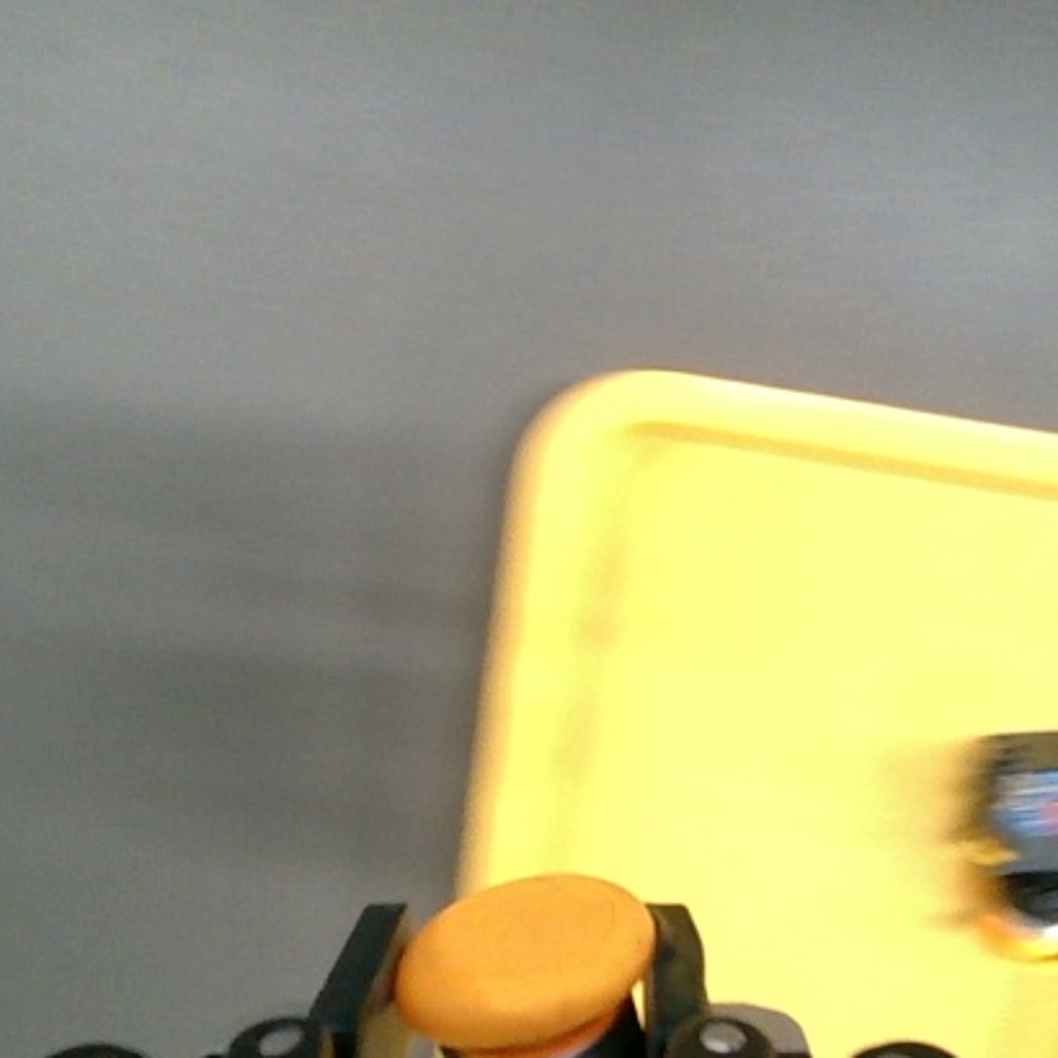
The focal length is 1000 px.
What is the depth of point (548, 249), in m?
0.305
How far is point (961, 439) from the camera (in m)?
0.297
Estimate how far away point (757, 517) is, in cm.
32.8
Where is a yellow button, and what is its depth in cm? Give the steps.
Position in the image: (530, 961)
Opposite edges: (398, 1006), (654, 934)
Apparent size = sqrt((654 - 398)^2 + (1006 - 934)^2) = 266 px
Actual size: about 3.8 cm
Distance = focal length * actual size / apparent size = 1000 * 3.8 / 266 = 14.3 cm
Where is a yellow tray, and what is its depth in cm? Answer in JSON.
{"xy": [778, 599], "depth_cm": 33.7}
